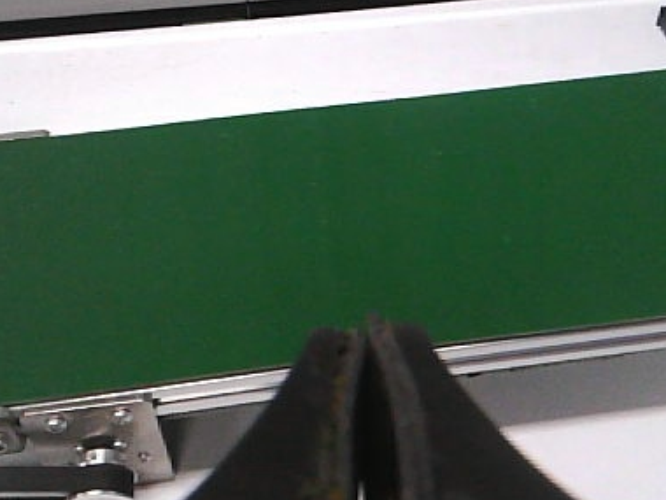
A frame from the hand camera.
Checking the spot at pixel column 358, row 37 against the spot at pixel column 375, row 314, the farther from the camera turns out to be the spot at pixel column 358, row 37.
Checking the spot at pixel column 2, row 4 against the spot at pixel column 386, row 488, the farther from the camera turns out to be the spot at pixel column 2, row 4.
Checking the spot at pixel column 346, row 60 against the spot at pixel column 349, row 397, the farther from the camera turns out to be the spot at pixel column 346, row 60.
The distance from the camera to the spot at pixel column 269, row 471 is 8.2 cm.
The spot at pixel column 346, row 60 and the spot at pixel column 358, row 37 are 2.7 cm apart.
